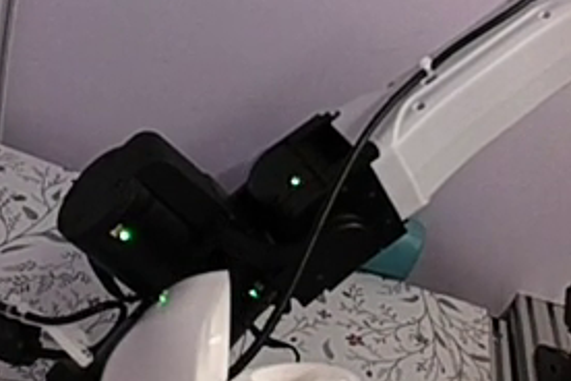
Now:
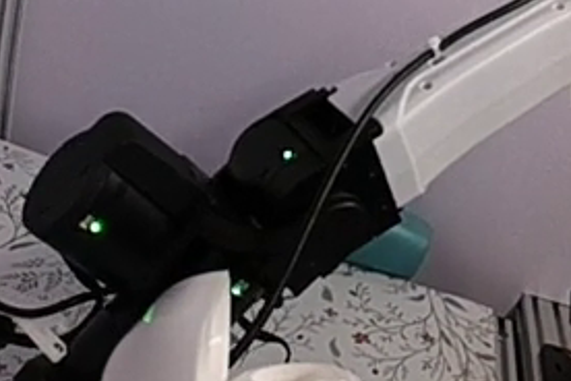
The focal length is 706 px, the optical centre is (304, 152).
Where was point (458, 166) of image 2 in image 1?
[451, 166]
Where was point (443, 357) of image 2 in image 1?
[437, 358]
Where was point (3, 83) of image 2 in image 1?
out of view
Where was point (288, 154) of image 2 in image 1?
moved
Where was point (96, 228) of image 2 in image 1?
moved
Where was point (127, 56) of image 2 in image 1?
[118, 57]
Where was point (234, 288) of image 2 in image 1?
moved
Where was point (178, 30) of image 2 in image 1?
[170, 30]
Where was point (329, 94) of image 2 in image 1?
moved
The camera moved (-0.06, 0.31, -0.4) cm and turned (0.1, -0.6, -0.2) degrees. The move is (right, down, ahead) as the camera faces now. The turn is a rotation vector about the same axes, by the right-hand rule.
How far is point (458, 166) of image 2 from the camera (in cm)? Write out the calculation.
In image 1: (451, 166)
Lens distortion: small
Without the rotation = (451, 166) rotated by (-0.1, 0.6, 0.2) degrees = (459, 168)
Shift in y = 168 − 166 = 2 px, too small to triangulate
Depth by eye ≈ 80.6 cm
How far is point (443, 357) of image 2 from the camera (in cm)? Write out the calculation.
In image 1: (437, 358)
Lens distortion: too large to triangulate
Depth by eye ≈ 67.0 cm
